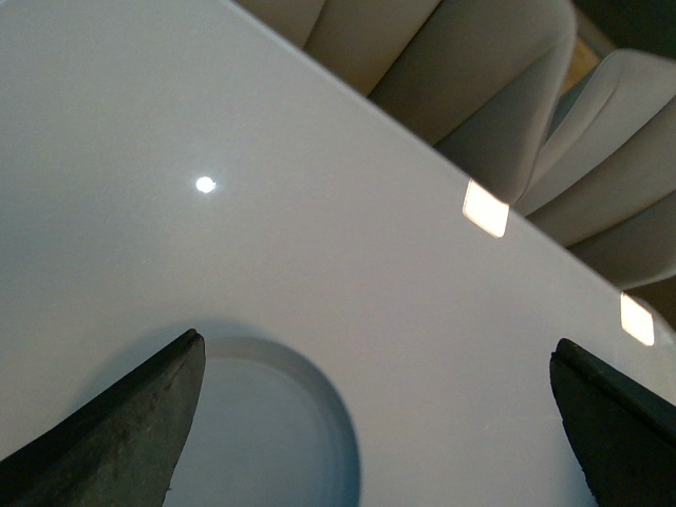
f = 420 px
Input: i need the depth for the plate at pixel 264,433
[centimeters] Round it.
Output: That's 31 cm.
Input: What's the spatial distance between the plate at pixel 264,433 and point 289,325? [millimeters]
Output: I'd say 88 mm.
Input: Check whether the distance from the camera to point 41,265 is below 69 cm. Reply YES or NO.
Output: YES.
